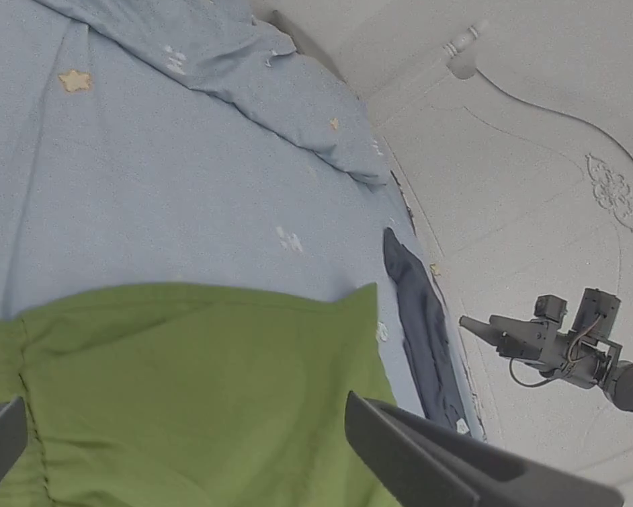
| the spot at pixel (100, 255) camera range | 8.1 in |
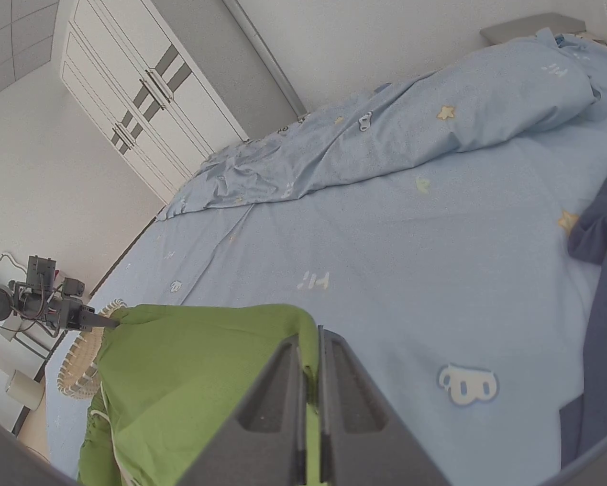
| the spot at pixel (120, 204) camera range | 87.2 in |
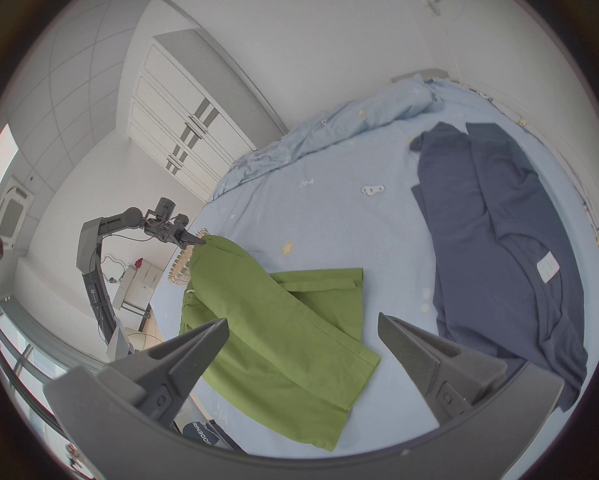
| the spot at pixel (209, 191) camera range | 81.4 in |
